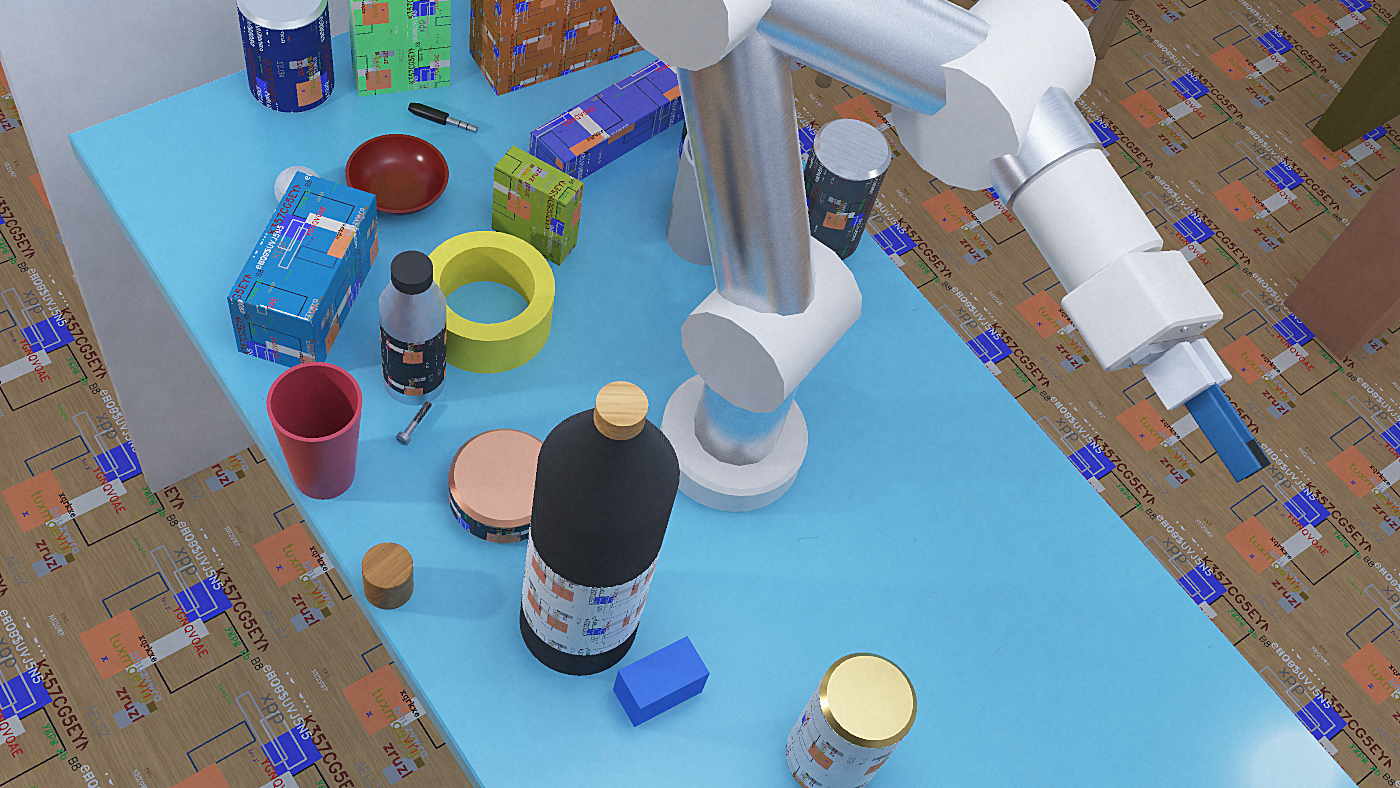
| the cup at (317, 414) depth estimate (meters) | 1.1 |
| farther one between the point at (804, 152) and the can at (844, 182) | point at (804, 152) |
| estimated depth of the plug at (439, 117) (meters) | 1.3 |
| viewer distance to the point at (364, 641) (meters) | 1.9 |
| range to the point at (1213, 604) (meters) | 2.2 |
